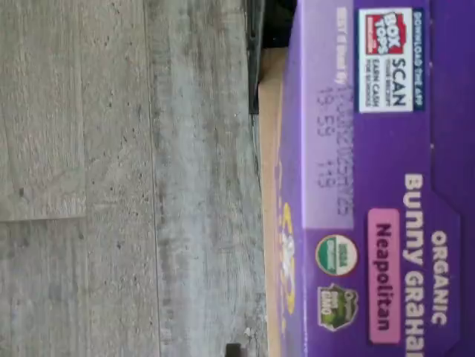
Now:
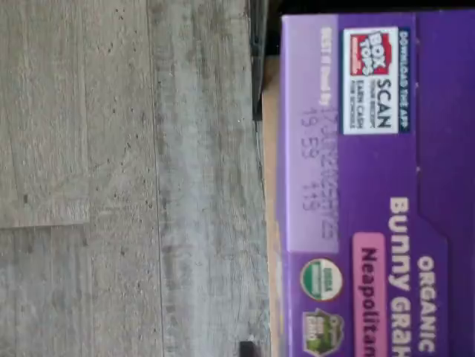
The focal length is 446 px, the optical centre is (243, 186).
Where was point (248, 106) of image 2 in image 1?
[244, 100]
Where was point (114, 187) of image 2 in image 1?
[110, 180]
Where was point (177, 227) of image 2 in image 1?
[173, 221]
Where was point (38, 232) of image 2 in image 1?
[35, 225]
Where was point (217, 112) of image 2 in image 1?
[214, 106]
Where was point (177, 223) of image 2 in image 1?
[174, 217]
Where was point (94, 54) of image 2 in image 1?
[90, 48]
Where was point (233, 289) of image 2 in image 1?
[229, 282]
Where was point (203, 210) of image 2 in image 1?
[200, 204]
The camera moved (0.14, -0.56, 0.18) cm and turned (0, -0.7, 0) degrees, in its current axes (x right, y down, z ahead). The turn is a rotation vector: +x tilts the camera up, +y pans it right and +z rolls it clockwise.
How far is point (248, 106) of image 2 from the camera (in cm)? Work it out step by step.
In image 1: (244, 100)
Lens distortion: small
Without the rotation = (244, 100) rotated by (0, 0.7, 0) degrees = (249, 100)
Shift in y = 100 − 106 = -6 px, too small to triangulate
Depth ≈ 38.4 cm
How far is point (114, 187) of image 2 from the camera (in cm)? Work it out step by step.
In image 1: (110, 180)
Lens distortion: small
Without the rotation = (110, 180) rotated by (0, 0.7, 0) degrees = (116, 180)
Shift in y = 180 − 187 = -7 px, too small to triangulate
Depth ≈ 38.0 cm
